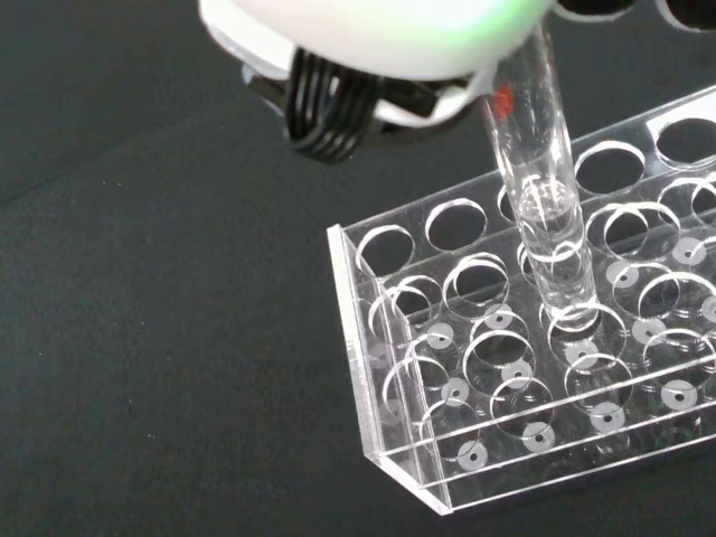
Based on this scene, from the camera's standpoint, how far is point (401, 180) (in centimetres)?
31.6

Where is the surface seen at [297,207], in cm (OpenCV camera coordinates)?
(-3.1, -3.0, 33.3)

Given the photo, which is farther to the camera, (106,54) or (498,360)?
(106,54)

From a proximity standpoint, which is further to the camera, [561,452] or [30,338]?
[30,338]

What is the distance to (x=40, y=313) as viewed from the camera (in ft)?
1.203

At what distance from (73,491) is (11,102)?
0.308 m

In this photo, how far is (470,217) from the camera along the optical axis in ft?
0.954

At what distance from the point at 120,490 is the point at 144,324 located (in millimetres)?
79

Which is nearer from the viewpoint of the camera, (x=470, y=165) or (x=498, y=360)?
(x=498, y=360)

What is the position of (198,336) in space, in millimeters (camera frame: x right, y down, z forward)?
(-76, 31, 318)

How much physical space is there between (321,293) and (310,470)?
77mm

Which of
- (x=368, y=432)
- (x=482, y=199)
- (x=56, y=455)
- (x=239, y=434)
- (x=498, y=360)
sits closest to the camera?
(x=368, y=432)

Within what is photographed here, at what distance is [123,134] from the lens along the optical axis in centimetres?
41.6

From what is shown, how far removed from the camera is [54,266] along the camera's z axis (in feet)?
1.252

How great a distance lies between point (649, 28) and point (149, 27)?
31.9 centimetres

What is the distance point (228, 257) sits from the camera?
335 mm

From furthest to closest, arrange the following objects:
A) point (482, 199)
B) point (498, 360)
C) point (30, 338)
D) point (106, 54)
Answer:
point (106, 54) → point (30, 338) → point (498, 360) → point (482, 199)

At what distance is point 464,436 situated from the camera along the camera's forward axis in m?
0.242

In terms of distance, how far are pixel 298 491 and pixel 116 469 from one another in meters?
0.090

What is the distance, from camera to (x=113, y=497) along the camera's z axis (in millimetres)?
293

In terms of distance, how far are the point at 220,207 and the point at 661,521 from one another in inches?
9.58

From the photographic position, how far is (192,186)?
370 millimetres

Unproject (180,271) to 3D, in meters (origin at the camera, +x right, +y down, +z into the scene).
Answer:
(-0.090, 0.001, 0.343)
